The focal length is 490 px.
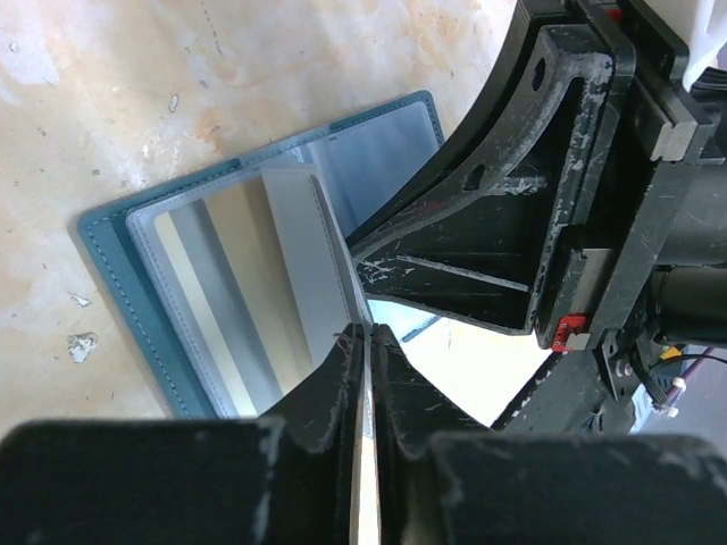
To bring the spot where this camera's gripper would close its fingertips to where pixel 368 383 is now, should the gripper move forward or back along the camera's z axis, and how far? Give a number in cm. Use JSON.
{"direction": "back", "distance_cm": 4.3}

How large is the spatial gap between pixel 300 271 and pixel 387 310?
0.217ft

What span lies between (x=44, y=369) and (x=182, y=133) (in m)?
0.087

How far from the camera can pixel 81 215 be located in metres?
0.151

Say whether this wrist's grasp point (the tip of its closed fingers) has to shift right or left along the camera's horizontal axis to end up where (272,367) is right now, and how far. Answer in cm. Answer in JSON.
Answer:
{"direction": "left", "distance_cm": 3.7}

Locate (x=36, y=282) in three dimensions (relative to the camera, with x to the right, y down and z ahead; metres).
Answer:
(-0.097, 0.003, 0.145)

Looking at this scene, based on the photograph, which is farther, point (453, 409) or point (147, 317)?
point (147, 317)

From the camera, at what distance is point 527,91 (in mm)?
126

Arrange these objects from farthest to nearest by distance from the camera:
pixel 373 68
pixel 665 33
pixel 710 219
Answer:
pixel 373 68 > pixel 710 219 > pixel 665 33

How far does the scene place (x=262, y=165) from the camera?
18.4 centimetres

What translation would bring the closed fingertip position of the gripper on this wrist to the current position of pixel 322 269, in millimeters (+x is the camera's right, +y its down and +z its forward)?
(-15, -20, 14)

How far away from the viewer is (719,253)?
0.469 feet

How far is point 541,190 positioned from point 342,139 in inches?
3.76

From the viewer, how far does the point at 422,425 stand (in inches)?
3.08

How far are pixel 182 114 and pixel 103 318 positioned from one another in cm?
7.3

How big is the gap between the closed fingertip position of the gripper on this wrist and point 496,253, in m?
0.057

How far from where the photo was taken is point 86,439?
3.3 centimetres

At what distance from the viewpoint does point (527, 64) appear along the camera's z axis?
0.129 m

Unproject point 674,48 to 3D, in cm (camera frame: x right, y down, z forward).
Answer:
(6.9, -5.0, 10.8)

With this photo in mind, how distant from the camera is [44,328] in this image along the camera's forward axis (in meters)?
0.146

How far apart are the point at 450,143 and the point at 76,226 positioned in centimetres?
12.2

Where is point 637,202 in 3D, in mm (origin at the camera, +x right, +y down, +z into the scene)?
(69, -18, 122)

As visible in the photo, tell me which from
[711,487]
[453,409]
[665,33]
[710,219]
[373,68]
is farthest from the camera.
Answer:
[373,68]

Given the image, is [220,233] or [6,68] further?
[220,233]

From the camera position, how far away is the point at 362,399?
9.7 cm

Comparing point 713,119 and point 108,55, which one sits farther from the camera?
point 108,55

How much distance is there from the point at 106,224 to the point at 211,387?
67mm
